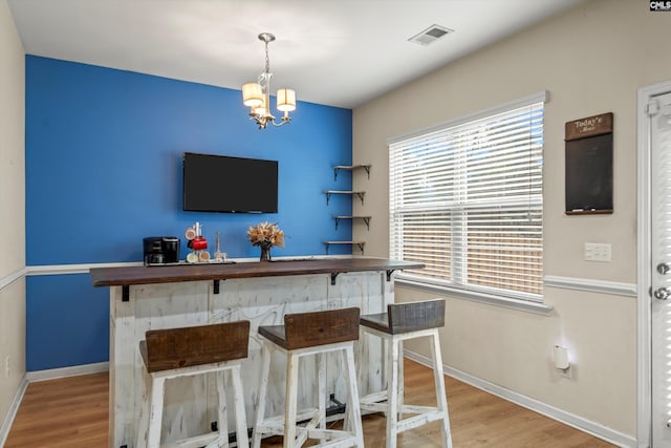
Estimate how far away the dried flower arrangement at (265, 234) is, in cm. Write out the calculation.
Edge pixels: (247, 232), (284, 235)
Actual size ≈ 36.7 cm
Apparent size = √((284 − 247)² + (235 − 232)²) = 37 px
Focal length ≈ 420 px
Depth = focal length × actual size / apparent size = 420 × 36.7 / 37 = 416.6 cm
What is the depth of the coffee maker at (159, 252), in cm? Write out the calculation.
Edge pixels: (143, 250), (179, 250)
Actual size ≈ 33.8 cm
Apparent size = 179 − 143 = 36 px
Depth = focal length × actual size / apparent size = 420 × 33.8 / 36 = 394.3 cm
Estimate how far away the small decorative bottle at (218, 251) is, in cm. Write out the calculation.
Edge pixels: (219, 231), (219, 261)
Actual size ≈ 30.8 cm
Apparent size = 261 − 231 = 30 px
Depth = focal length × actual size / apparent size = 420 × 30.8 / 30 = 431.2 cm
